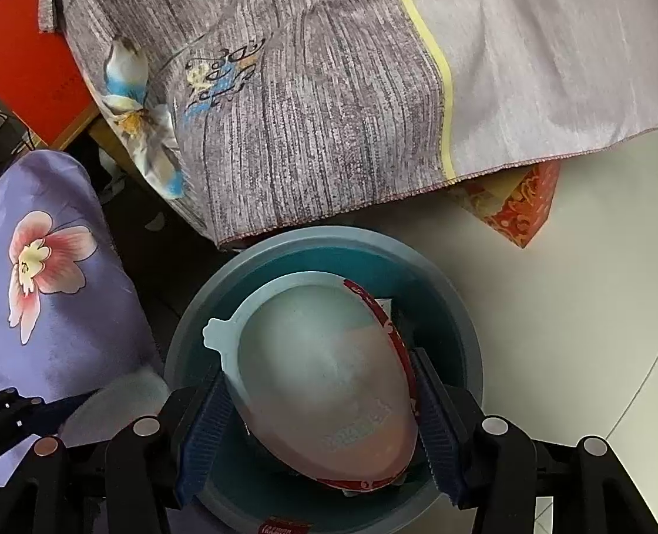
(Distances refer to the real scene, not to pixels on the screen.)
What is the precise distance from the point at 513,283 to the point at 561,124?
39.9cm

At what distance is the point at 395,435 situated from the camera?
0.340ft

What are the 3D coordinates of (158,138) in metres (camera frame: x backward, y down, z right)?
(-0.467, -0.190, -0.251)

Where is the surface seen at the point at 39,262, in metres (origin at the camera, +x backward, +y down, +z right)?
(-0.270, -0.005, -0.283)

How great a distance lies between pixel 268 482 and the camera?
9.85 inches

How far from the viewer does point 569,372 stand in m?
0.529

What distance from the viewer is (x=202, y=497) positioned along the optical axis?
20.2 cm

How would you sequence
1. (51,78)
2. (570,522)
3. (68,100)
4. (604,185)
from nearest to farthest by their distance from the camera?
(570,522)
(51,78)
(68,100)
(604,185)

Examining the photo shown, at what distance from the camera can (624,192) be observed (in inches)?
24.42

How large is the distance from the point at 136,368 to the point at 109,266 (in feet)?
0.409

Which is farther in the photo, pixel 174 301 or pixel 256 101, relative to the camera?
pixel 174 301

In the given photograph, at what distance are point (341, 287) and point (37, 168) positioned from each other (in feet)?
1.732

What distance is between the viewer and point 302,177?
0.961 ft

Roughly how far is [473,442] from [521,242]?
26.43 inches

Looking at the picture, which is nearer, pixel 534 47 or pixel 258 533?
pixel 258 533

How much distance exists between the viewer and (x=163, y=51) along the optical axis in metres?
0.407

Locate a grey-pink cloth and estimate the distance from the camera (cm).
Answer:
[386,54], 29.2 cm

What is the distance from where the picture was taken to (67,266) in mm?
284
